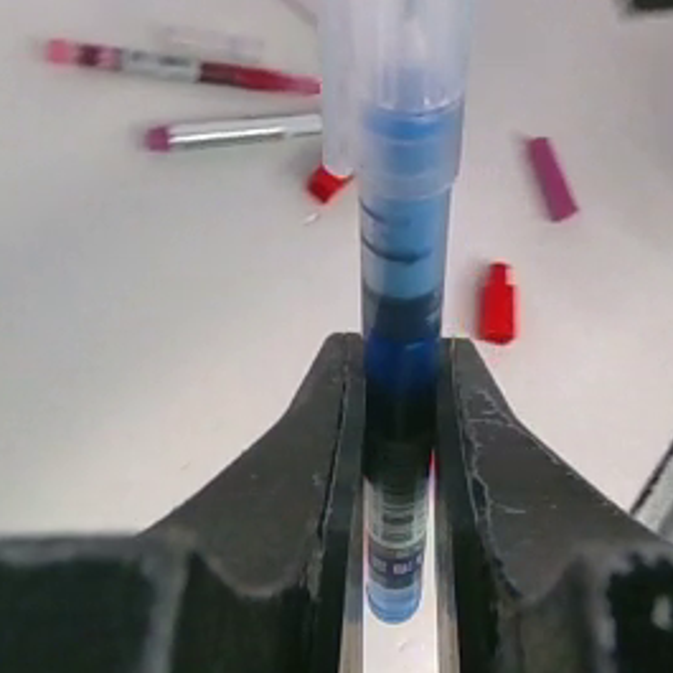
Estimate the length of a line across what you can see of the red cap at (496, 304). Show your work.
True size ~ 3.5 cm
Opposite edges: (496, 262), (496, 341)
Apparent size = 341 - 262 = 79 px
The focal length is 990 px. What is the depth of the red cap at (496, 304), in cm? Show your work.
Distance = focal length * true size / apparent size = 990 * 3.5 / 79 = 43.9 cm
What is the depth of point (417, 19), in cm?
8.8
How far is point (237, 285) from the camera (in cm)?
38.3
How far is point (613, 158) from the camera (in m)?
0.488
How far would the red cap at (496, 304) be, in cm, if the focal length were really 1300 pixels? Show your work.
Distance = focal length * true size / apparent size = 1300 * 3.5 / 79 = 57.6 cm
